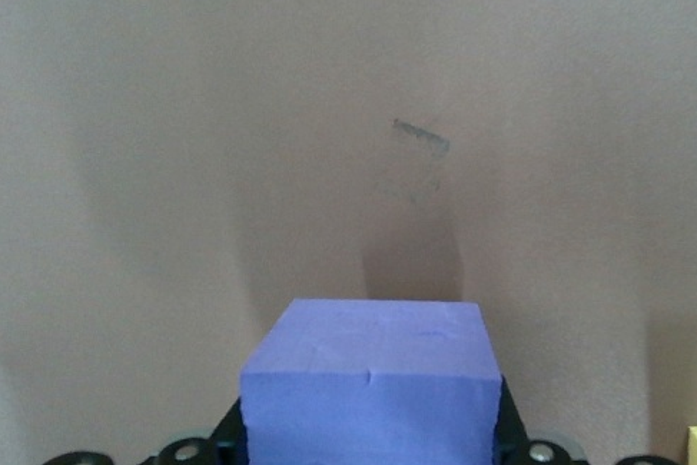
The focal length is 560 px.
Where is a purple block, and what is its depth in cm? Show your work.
Position in the image: (369, 397)
Opposite edges: (245, 423), (494, 423)
Span in the image = 494 − 245 = 249 px
True span ≈ 5.6 cm
Depth = focal length × true span / span in the image = 560 × 5.6 / 249 = 12.6 cm
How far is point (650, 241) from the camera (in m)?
0.183
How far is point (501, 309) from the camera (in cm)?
19.2
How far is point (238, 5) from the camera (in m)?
0.181
